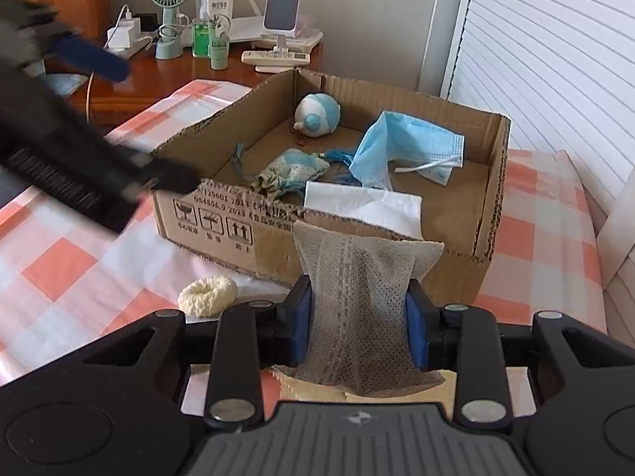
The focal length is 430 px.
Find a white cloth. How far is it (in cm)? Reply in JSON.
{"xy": [363, 206], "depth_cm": 35.0}
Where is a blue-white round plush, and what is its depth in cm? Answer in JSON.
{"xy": [316, 114], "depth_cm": 43.8}
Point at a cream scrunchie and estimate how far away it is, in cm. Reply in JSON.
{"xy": [208, 295], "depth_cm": 25.3}
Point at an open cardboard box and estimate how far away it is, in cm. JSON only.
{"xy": [214, 216], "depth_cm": 28.7}
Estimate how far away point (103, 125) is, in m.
0.678
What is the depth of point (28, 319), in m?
0.237
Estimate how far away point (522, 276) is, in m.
0.337
